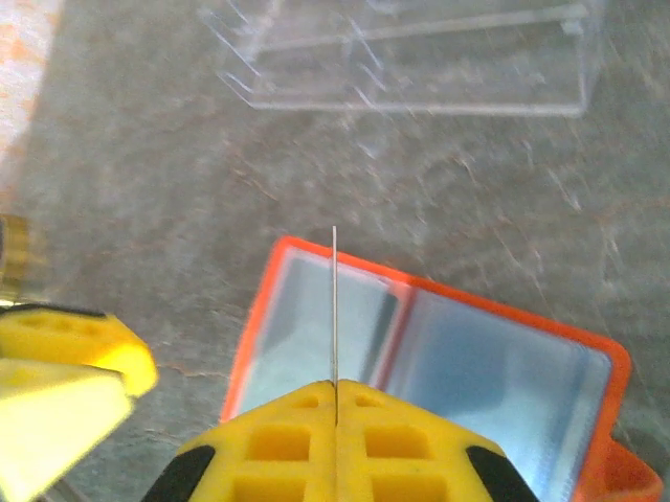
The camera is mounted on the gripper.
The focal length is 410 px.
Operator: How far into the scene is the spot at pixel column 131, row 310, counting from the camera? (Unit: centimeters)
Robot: ~30.9 cm.
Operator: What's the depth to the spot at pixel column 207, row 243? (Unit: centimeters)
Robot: ~27.0 cm.
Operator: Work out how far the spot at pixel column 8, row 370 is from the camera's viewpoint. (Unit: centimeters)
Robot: ~12.4 cm.
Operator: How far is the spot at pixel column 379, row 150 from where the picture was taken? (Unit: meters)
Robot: ~0.205 m.
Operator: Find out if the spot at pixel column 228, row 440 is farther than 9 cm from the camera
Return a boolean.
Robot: False
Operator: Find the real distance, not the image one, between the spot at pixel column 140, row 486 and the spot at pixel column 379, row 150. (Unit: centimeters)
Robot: ~25.8 cm.
